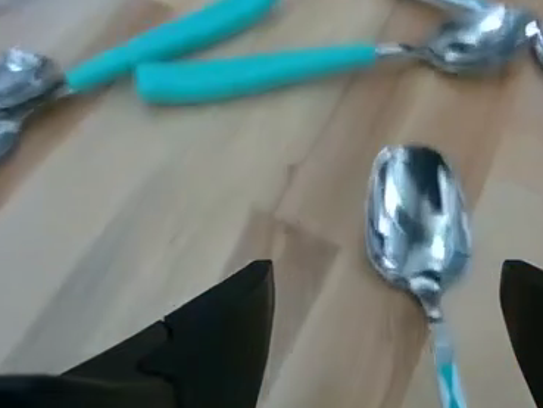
need distance the blue-and-white striped spoon near (417, 245) to the spot at (218, 52) 5.5 inches
Does the spot at (536, 109) appear deeper in the image than the spot at (446, 262)? yep
Determine whether the spot at (398, 134) is positioned at a distance of less than 3.5 inches from the camera. nope
Which one's further back, the spot at (498, 168) or the blue-and-white striped spoon near (417, 245)? the spot at (498, 168)
How far is the spot at (218, 52) from where the picture was taken? 9.5 inches
what depth is the spot at (417, 248) at 6.8 inches
